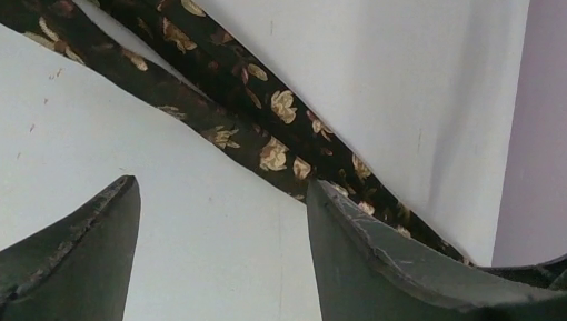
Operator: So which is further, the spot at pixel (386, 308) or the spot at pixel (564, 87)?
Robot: The spot at pixel (564, 87).
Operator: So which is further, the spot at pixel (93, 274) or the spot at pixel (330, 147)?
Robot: The spot at pixel (330, 147).
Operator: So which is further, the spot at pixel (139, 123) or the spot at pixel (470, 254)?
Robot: The spot at pixel (470, 254).
